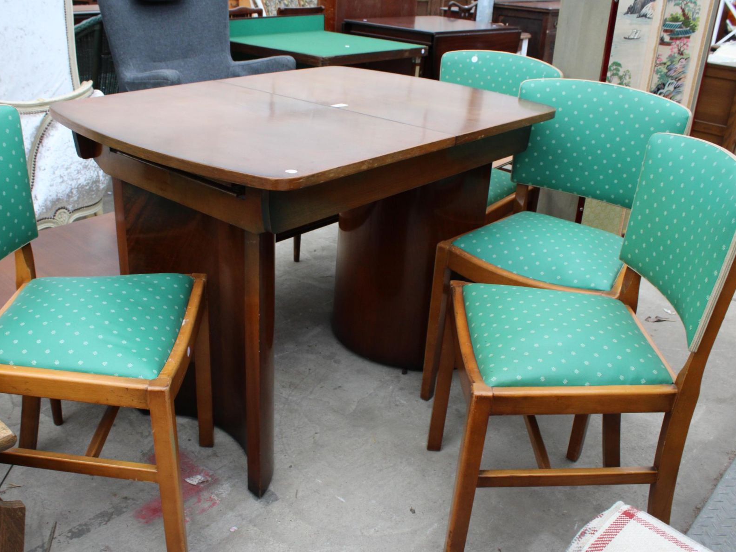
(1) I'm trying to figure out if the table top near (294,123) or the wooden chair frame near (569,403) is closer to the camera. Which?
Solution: The wooden chair frame
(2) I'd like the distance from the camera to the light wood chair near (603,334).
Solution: About 1.72 m
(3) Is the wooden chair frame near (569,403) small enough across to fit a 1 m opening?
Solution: Yes
